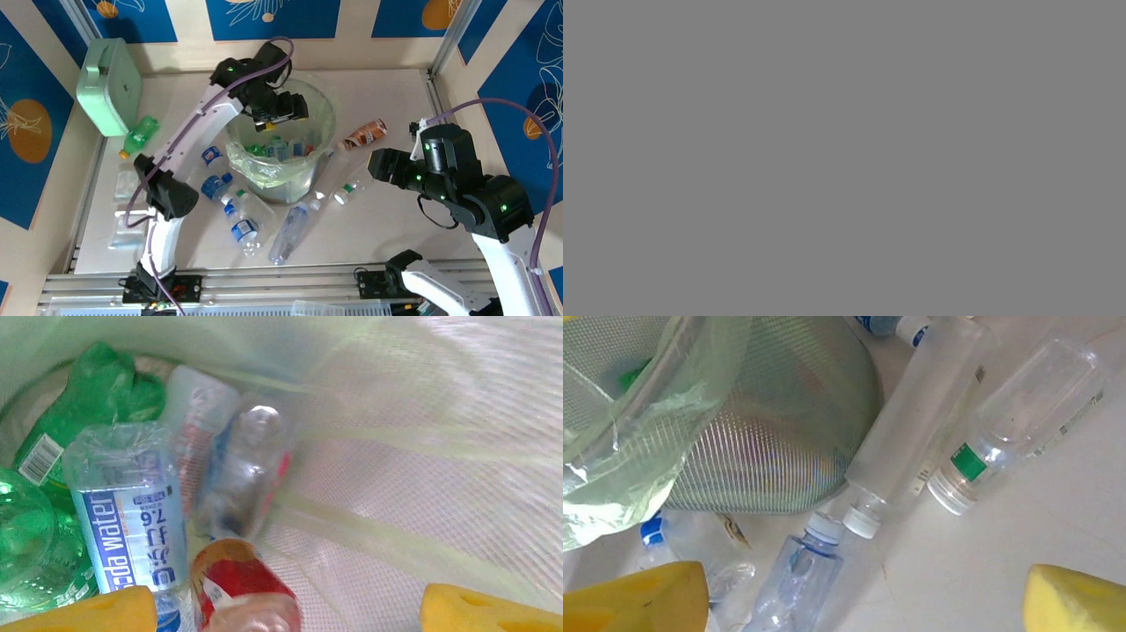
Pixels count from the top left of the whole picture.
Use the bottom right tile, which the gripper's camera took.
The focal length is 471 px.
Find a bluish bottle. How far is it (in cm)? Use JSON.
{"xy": [778, 609], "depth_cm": 40.9}
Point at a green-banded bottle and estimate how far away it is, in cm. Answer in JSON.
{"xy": [1022, 419], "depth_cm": 35.6}
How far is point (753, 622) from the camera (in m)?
0.413
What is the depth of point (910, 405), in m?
0.402
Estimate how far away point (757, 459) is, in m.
0.305
